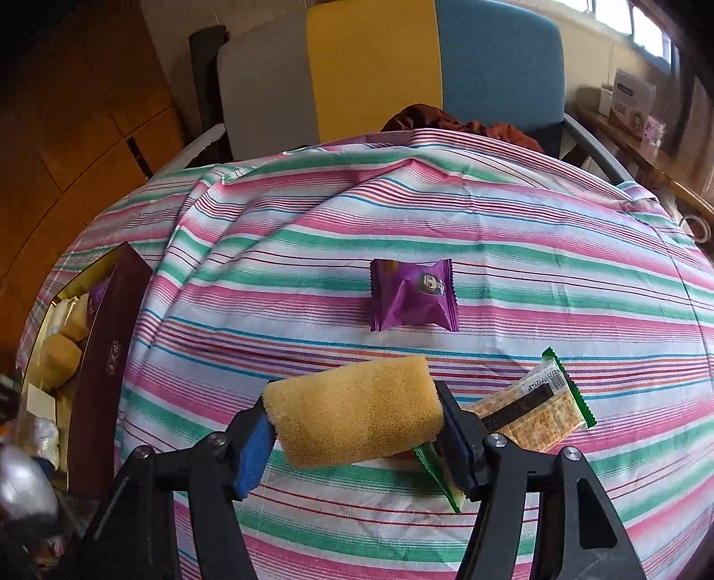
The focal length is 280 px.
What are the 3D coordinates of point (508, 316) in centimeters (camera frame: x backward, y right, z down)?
(-17.9, 11.1, 0.3)

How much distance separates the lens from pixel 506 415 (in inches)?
4.90

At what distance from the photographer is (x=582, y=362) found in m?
0.148

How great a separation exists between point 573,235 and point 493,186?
0.106 m

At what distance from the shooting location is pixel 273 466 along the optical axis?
143mm

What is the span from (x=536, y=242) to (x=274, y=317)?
24.0cm

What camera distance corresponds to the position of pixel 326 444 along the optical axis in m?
0.091

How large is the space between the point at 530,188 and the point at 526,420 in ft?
0.898

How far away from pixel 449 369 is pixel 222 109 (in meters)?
1.148

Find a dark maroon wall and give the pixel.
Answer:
(103, 357)

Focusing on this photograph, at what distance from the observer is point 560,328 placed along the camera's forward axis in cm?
16.6

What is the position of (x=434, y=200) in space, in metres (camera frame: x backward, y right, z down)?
(-0.255, 0.080, -0.113)

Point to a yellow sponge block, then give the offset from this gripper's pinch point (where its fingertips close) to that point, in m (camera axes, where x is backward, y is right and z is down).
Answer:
(357, 411), offset (0.037, 0.000, -0.002)

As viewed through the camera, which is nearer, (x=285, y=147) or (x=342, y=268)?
(x=342, y=268)

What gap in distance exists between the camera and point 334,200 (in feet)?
0.806

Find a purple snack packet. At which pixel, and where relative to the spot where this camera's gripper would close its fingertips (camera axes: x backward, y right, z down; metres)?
(413, 297), offset (-0.036, 0.034, -0.046)

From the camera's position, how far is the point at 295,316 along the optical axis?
0.657 feet

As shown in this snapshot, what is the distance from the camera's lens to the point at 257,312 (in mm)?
207

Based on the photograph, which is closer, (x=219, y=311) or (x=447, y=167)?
(x=219, y=311)
